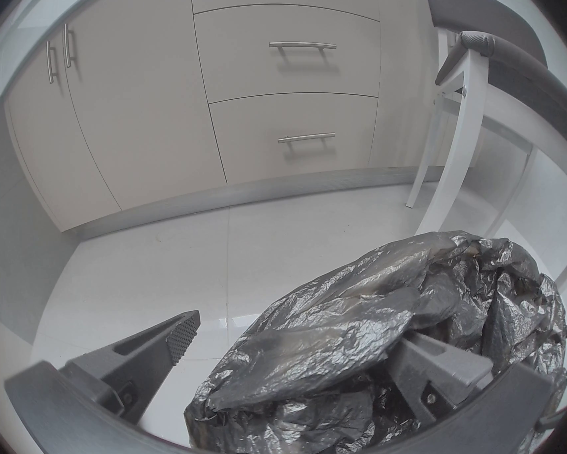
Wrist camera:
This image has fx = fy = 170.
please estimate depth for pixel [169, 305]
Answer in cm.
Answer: 31.9 centimetres.
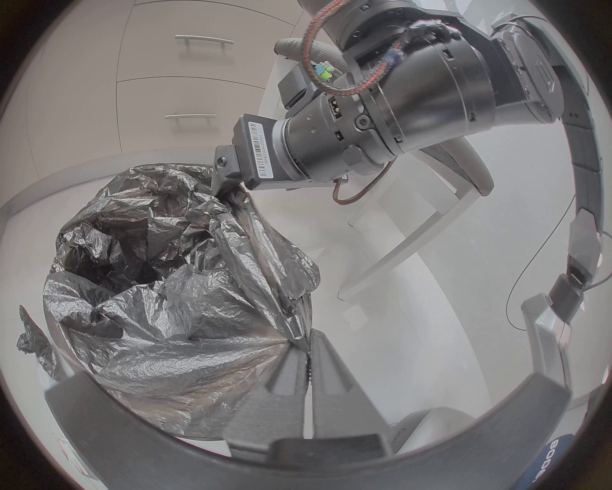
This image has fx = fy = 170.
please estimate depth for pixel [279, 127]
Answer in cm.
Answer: 10.0 centimetres.
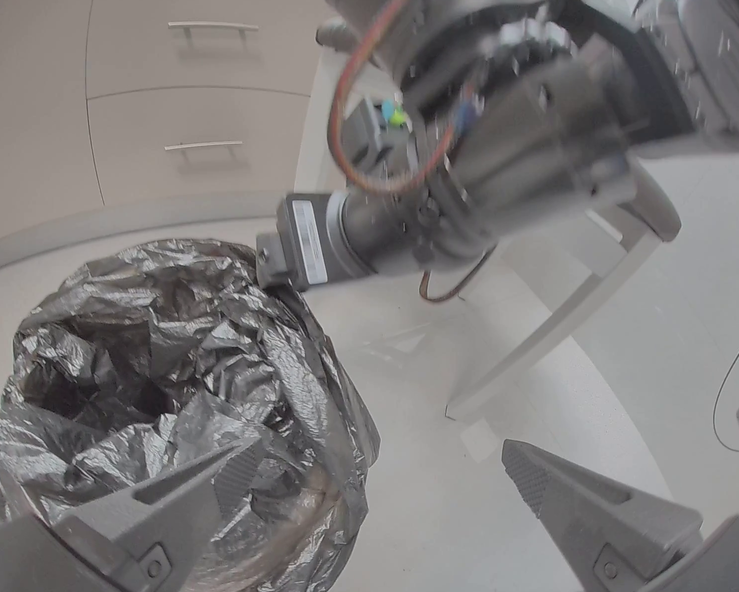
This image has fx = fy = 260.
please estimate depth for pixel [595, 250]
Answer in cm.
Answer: 19.4 centimetres.
